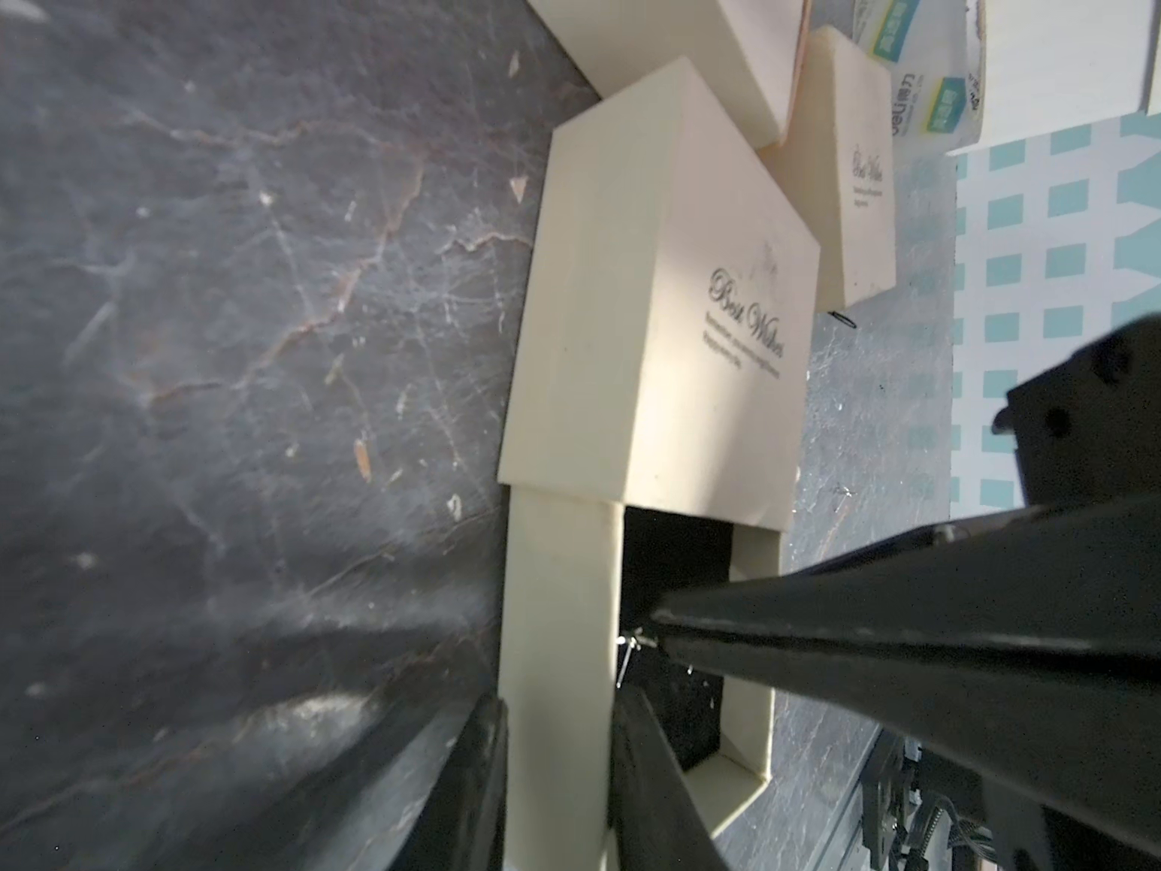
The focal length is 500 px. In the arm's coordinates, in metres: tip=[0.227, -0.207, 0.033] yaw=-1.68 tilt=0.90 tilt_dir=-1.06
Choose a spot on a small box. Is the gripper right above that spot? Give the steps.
Small box: pixel (657, 389)
Where the gripper would land: (556, 723)
Error right in the picture ≈ 0.015 m
Error up in the picture ≈ 0.059 m
Picture right, in the arm's axes = (cos(yaw), sin(yaw)) = (cos(-1.68), sin(-1.68)) = (-0.109, -0.994)
Picture up, in the arm's axes = (-sin(yaw), cos(yaw)) = (0.994, -0.109)
Move = error right × picture right + error up × picture up = 0.015 × (-0.109, -0.994) + 0.059 × (0.994, -0.109) = (0.057, -0.021) m
New position = tip + move = (0.227, -0.207) + (0.057, -0.021) = (0.284, -0.228) m
Distance to move = √(0.057² + (-0.021)²) = 0.061 m
Lined up (within 0.02 m)? 0.061 ≥ 0.02, so no
